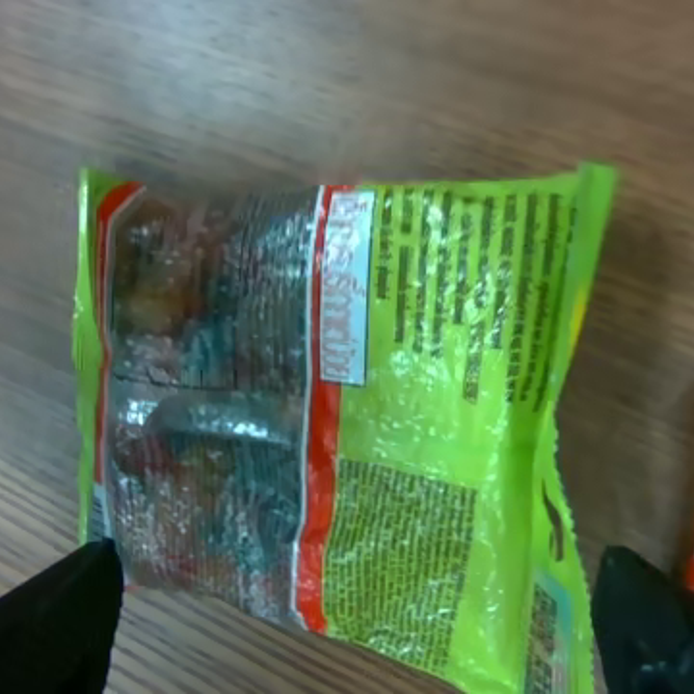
1. L/R offset to the pale green packet seen at (330, 328) from the tips in centimetres? Leave out the unit. Positive means right.
-0.7
2. What's the distance from my viewpoint to the pale green packet seen at (330, 328) in centimetres? Leave out the unit.
15.8
